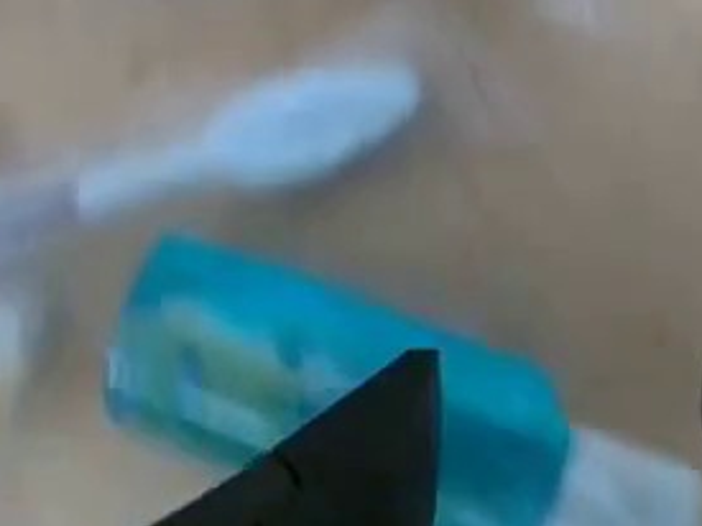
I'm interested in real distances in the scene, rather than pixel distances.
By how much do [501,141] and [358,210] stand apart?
0.027 metres

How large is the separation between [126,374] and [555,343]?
0.235 ft

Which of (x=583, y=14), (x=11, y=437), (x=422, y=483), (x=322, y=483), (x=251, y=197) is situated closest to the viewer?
(x=322, y=483)

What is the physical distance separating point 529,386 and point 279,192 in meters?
0.053

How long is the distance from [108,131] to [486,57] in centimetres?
6.7

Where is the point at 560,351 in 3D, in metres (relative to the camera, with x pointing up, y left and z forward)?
(-0.015, -0.035, 0.134)

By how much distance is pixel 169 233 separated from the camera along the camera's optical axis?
0.496 feet

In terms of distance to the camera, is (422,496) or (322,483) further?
(422,496)

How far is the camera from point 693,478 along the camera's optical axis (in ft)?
0.429

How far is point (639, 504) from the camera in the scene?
5.27 inches

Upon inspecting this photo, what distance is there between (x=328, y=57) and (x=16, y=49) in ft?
0.184

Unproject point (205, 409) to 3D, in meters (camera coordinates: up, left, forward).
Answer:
(-0.024, 0.023, 0.141)

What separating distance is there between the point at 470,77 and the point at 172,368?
68mm

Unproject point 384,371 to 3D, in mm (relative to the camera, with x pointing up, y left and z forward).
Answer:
(-13, -4, 98)

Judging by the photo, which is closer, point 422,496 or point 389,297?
point 422,496

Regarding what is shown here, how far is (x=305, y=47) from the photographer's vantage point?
139 millimetres

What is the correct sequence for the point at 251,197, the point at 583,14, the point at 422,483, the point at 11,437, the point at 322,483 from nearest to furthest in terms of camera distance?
the point at 322,483 → the point at 422,483 → the point at 583,14 → the point at 251,197 → the point at 11,437

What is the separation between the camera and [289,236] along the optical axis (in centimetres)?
14.5

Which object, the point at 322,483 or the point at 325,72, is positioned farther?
the point at 325,72

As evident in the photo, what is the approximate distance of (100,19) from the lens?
14.9 cm

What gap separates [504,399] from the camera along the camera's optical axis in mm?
130

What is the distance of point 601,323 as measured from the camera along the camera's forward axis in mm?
132

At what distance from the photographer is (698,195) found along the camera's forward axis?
12.4 centimetres
